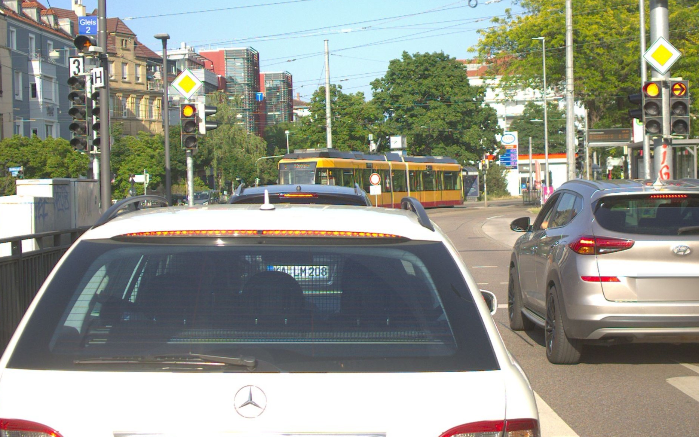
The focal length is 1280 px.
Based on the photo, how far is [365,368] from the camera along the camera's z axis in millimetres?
3430

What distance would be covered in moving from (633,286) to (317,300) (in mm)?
7718

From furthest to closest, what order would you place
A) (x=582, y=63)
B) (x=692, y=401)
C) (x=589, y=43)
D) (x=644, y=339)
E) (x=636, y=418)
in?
1. (x=589, y=43)
2. (x=582, y=63)
3. (x=644, y=339)
4. (x=692, y=401)
5. (x=636, y=418)

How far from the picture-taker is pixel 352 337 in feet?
12.9

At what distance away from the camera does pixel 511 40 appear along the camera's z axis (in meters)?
70.5

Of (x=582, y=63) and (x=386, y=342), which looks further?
(x=582, y=63)

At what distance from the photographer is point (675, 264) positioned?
34.3ft

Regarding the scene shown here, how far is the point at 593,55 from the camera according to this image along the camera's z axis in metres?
68.1

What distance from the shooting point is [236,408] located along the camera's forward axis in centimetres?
340

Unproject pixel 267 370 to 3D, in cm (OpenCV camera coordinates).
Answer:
(-22, 40, 339)

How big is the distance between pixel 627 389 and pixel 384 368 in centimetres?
728

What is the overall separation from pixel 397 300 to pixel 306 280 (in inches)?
10.8

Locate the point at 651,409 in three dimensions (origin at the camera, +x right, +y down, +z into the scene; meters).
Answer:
(2.18, 1.37, 9.25)

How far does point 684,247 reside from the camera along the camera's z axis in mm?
10449

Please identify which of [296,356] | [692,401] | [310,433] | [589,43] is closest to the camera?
[310,433]

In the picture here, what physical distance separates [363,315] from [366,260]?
353 mm

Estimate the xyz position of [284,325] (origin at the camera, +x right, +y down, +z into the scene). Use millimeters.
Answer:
(-176, 286, 3465)

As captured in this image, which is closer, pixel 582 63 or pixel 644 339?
pixel 644 339

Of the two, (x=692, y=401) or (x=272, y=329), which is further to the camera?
(x=692, y=401)

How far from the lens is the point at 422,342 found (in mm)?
3963

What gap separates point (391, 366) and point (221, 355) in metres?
0.46

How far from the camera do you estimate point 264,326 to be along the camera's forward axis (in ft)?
11.8

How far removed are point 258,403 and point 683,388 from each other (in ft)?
23.9
